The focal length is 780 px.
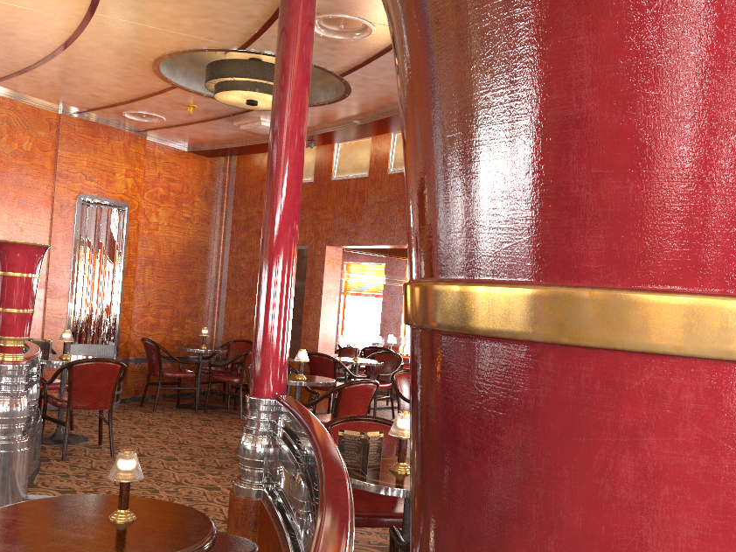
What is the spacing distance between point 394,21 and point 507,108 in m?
0.11

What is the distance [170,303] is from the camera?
32.1ft

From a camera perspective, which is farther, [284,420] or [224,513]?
[224,513]

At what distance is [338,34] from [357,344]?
4.59 meters

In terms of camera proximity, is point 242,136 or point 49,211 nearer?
point 49,211

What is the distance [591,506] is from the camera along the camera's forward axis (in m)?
0.28

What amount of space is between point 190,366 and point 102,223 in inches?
90.3

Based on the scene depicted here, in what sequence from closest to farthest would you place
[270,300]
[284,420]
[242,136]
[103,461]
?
[284,420] < [270,300] < [103,461] < [242,136]

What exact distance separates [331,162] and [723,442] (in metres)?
9.21

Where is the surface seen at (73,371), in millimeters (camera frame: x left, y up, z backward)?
(2299, -745, -6017)

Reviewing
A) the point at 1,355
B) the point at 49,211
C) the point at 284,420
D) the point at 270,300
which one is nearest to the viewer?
the point at 284,420

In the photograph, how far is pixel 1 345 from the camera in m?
4.86

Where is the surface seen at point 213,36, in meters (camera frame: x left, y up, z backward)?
(1.09, 1.69, -5.54)

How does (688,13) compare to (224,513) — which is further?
(224,513)

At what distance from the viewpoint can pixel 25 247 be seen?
4817 millimetres

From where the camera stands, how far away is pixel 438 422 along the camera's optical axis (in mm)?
337

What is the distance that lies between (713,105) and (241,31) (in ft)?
18.0

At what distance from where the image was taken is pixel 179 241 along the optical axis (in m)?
9.89

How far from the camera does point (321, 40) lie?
17.9ft

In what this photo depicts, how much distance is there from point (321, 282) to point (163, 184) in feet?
7.64

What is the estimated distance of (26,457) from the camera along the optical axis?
4890 millimetres

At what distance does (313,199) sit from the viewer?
9.53 metres

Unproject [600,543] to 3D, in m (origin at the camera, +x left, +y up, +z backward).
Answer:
(-0.08, -0.10, -0.27)
